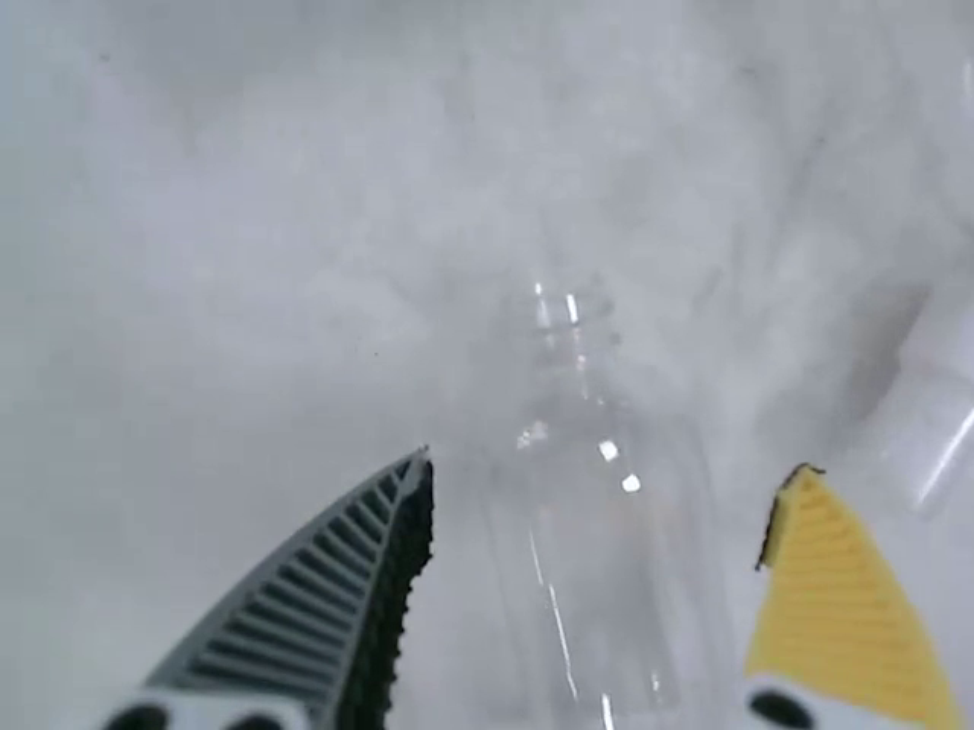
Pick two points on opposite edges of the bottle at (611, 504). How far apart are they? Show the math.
Physical size ≈ 5.0 cm
Opposite edges: (483, 507), (709, 503)
Size in pixels = √((709 - 483)² + (507 - 503)²) = 226 px
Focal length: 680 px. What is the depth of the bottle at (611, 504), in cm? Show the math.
Depth = focal length × physical size / size in pixels = 680 × 5.0 / 226 = 15.0 cm
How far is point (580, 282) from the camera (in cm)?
14.3
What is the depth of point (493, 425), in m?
0.152
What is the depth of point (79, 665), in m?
0.178
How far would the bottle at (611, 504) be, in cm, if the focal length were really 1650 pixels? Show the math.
Depth = focal length × physical size / size in pixels = 1650 × 5.0 / 226 = 36.5 cm
